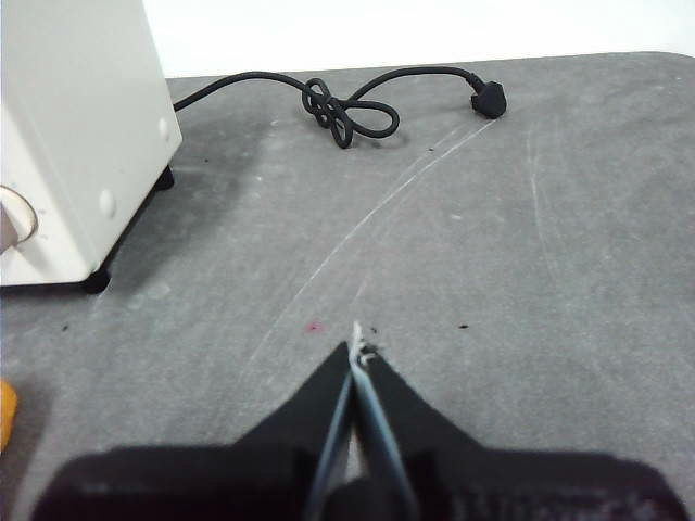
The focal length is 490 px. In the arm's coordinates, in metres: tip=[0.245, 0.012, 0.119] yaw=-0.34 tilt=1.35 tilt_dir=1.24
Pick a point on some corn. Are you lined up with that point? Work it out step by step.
Corn: pixel (5, 413)
Going straight down, the gripper lands: below the picture
Gap right in the picture ≈ -0.170 m
Gap up in the picture ≈ 0.055 m
Picture right, in the arm's axes = (cos(yaw), sin(yaw)) = (cos(-0.34), sin(-0.34)) = (0.943, -0.333)
Picture up, in the arm's axes = (-sin(yaw), cos(yaw)) = (0.333, 0.943)
Move = gap right × picture right + gap up × picture up = -0.170 × (0.943, -0.333) + 0.055 × (0.333, 0.943) = (-0.142, 0.108) m
Goal = tip + move = (0.245, 0.012) + (-0.142, 0.108) = (0.103, 0.120) m
Distance to move = √((-0.142)² + 0.108²) = 0.178 m
Lined up (within 0.02 m)? 0.178 ≥ 0.02, so no
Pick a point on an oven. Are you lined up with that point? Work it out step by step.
Oven: pixel (76, 140)
Going straight down, the gripper lands: below the picture
Gap right in the picture ≈ -0.163 m
Gap up in the picture ≈ 0.179 m
Picture right, in the arm's axes = (cos(yaw), sin(yaw)) = (cos(-0.34), sin(-0.34)) = (0.943, -0.333)
Picture up, in the arm's axes = (-sin(yaw), cos(yaw)) = (0.333, 0.943)
Move = gap right × picture right + gap up × picture up = -0.163 × (0.943, -0.333) + 0.179 × (0.333, 0.943) = (-0.094, 0.223) m
Goal = tip + move = (0.245, 0.012) + (-0.094, 0.223) = (0.151, 0.235) m
Distance to move = √((-0.094)² + 0.223²) = 0.242 m
Lined up (within 0.02 m)? 0.242 ≥ 0.02, so no
